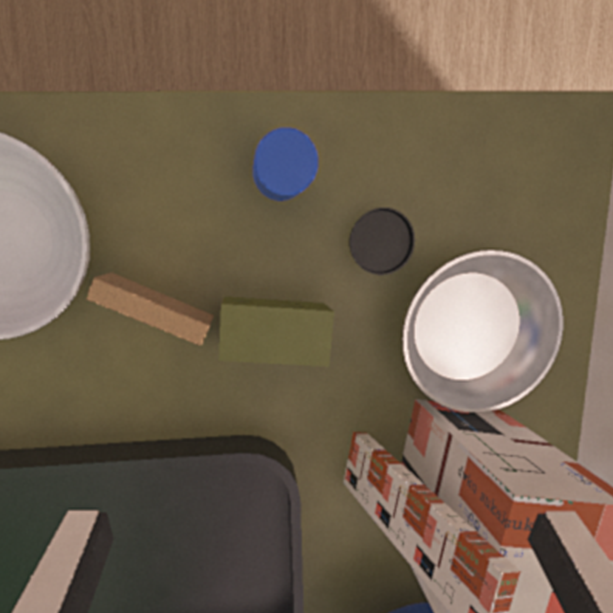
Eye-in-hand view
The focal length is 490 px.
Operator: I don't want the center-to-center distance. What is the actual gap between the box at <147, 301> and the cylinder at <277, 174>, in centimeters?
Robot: 9.9
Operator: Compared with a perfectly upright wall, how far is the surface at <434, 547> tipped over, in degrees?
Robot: 13
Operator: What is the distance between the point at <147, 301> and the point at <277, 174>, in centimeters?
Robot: 12.1
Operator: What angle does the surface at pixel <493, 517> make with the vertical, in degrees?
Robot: 0
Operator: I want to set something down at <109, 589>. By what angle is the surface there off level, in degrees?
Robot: 0
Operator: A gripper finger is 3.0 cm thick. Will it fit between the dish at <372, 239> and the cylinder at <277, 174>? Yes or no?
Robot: Yes.
